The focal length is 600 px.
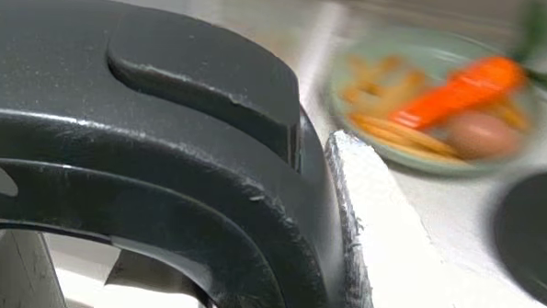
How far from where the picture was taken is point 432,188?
0.52 metres

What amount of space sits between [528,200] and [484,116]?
3.14 inches

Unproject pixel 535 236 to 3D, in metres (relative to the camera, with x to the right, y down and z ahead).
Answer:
(0.200, 0.064, 0.472)

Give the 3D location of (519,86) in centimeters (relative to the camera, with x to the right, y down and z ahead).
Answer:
(23.2, -6.2, 59.0)

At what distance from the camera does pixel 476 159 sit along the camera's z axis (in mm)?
519

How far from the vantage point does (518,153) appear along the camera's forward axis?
1.741 ft

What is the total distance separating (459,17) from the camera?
60.6 cm

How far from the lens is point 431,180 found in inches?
20.63

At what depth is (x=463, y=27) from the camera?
611mm

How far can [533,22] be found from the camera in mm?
594

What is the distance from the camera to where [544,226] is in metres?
0.48

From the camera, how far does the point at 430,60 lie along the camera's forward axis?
632mm

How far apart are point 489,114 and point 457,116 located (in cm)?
2.6

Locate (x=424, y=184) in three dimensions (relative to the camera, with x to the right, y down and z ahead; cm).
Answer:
(12.8, 2.7, 52.1)
